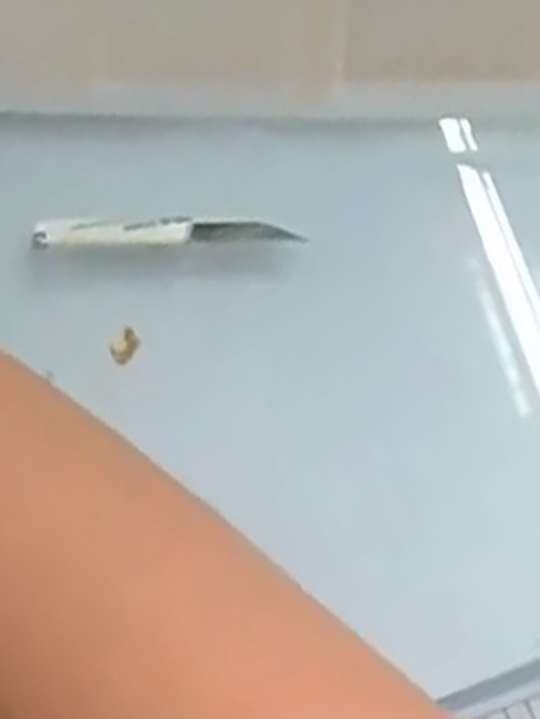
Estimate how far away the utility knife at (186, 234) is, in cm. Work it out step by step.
Opposite edges: (32, 234), (285, 228)
Actual size across the view ≈ 7.7 cm
Size in pixels = √((285 - 32)² + (234 - 228)²) = 253 px
Focal length ≈ 1230 px
Distance from the camera = focal length · actual size / size in pixels = 1230 · 7.7 / 253 = 37.4 cm
